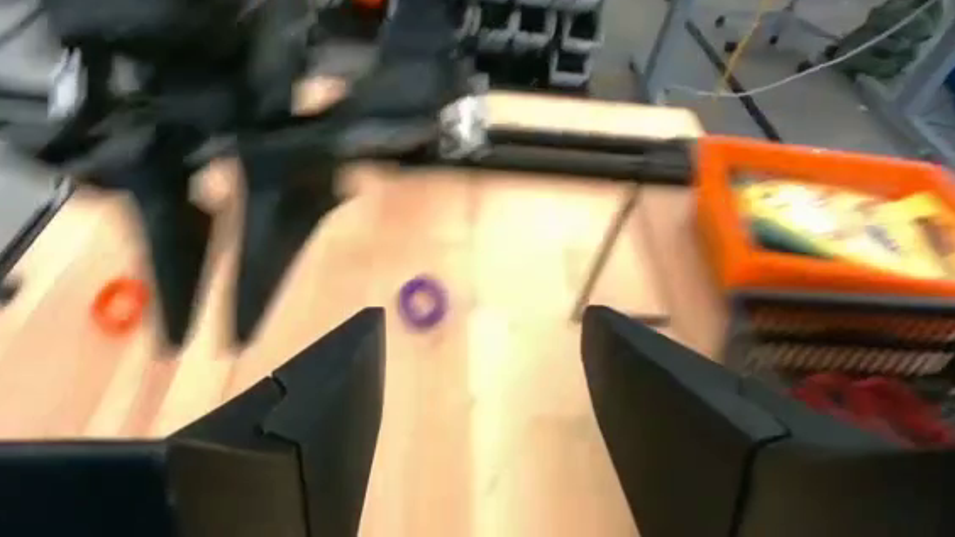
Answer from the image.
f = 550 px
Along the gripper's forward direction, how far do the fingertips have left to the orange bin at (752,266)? Around 14.2 cm to go.
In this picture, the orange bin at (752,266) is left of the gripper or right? Easy: right.
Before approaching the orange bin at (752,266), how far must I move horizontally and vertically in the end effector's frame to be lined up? Shift 14.3 cm right and 4.9 cm down.
